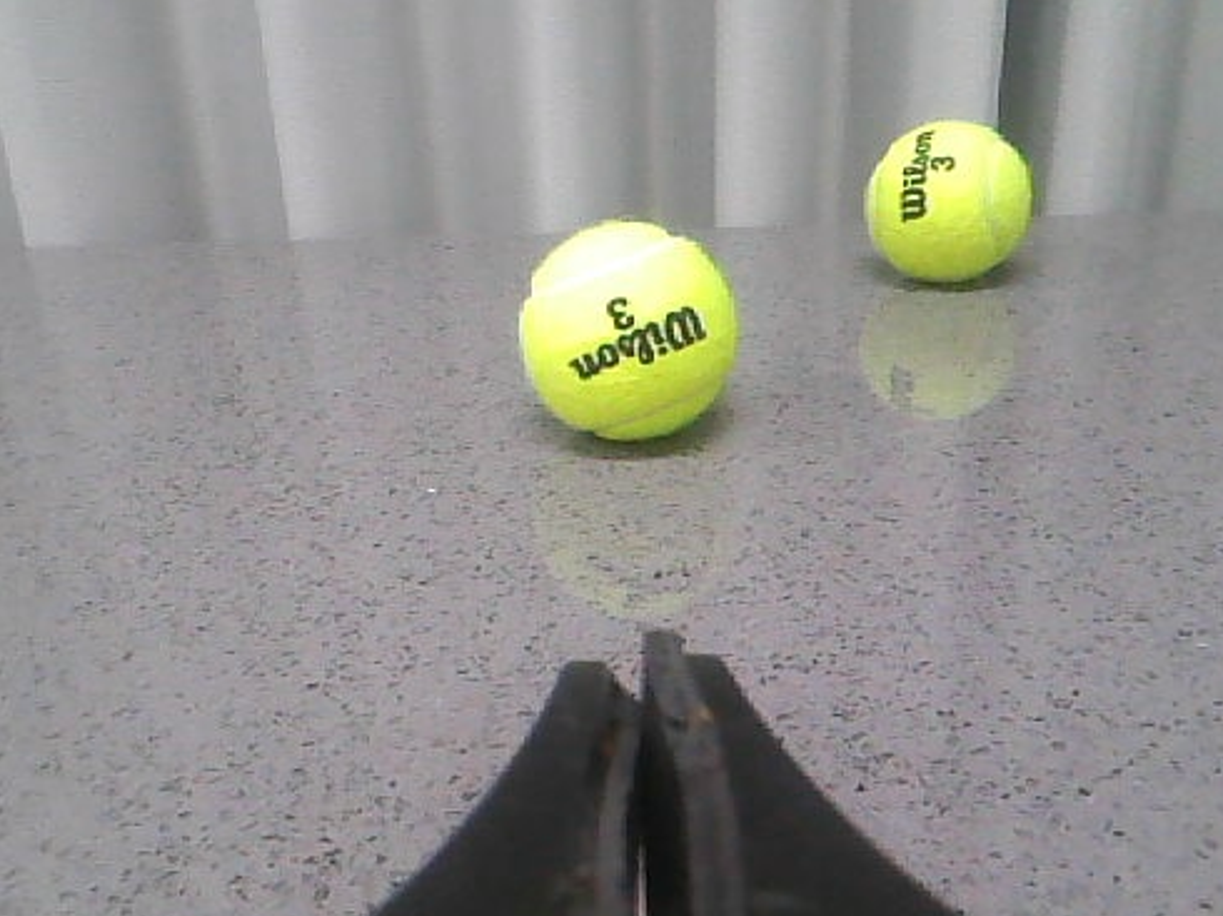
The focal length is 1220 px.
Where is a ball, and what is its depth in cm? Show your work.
Pixel: (952, 185)
Edges: (867, 200), (1032, 200)
Span in pixels = 1032 − 867 = 165 px
Real span ≈ 6.7 cm
Distance = focal length × real span ÷ span in pixels = 1220 × 6.7 ÷ 165 = 49.5 cm
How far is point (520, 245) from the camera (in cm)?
64.1
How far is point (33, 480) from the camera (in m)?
0.385
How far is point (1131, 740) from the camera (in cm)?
24.5
